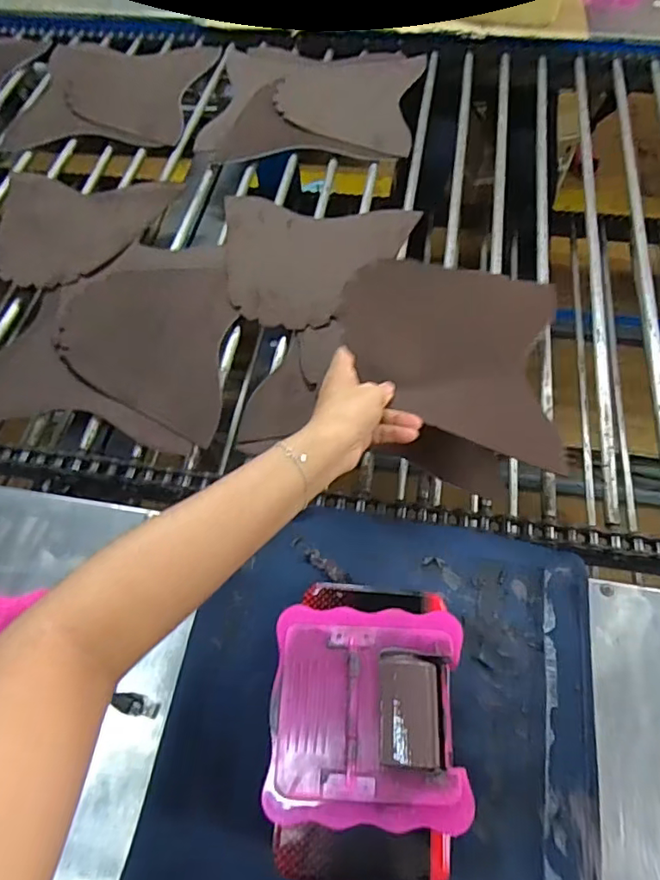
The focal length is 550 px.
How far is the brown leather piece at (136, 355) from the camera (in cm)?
61.5
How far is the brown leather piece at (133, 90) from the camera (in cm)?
88.9
